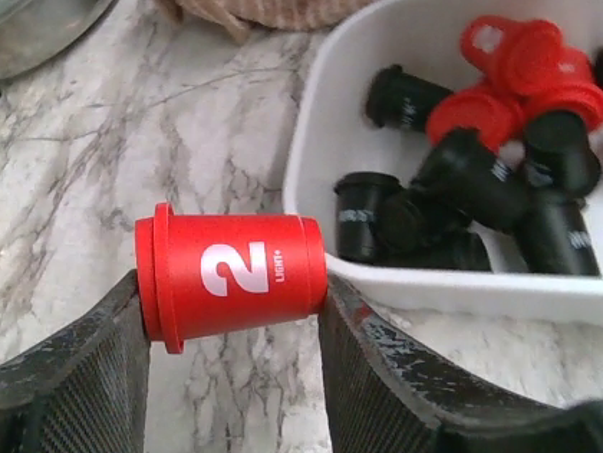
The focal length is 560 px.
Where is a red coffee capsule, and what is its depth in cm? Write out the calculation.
Position in the image: (216, 273)
Edges: (140, 281), (324, 263)
Apparent size = √((324 − 140)² + (281 − 263)²) = 185 px
Real size ≈ 4.2 cm
Distance from the camera = focal length × real size / apparent size = 560 × 4.2 / 185 = 12.7 cm
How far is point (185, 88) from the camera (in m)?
0.429
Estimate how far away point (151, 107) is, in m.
0.435
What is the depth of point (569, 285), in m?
0.192
